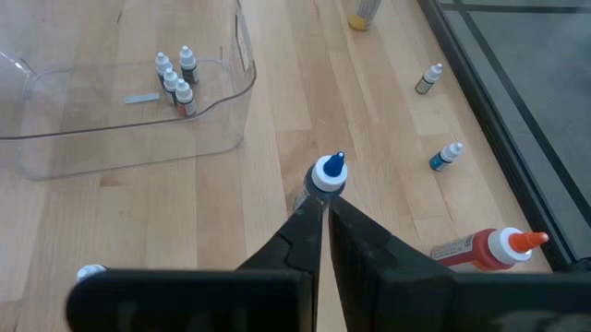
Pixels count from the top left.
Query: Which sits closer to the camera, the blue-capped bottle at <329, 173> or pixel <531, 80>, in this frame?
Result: the blue-capped bottle at <329, 173>
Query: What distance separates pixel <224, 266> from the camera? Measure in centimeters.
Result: 27.5 centimetres
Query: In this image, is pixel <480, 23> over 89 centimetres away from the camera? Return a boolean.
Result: true
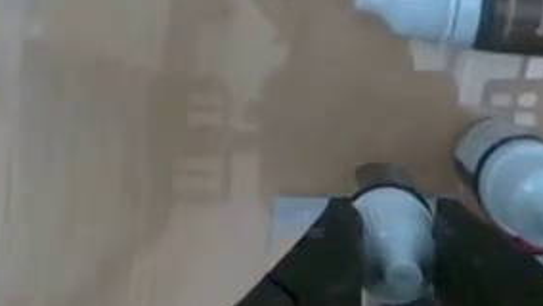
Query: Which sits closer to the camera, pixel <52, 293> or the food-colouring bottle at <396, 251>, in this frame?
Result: the food-colouring bottle at <396, 251>
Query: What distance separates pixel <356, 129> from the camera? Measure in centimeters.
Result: 14.4 centimetres
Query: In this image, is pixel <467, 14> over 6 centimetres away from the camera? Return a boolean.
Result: true
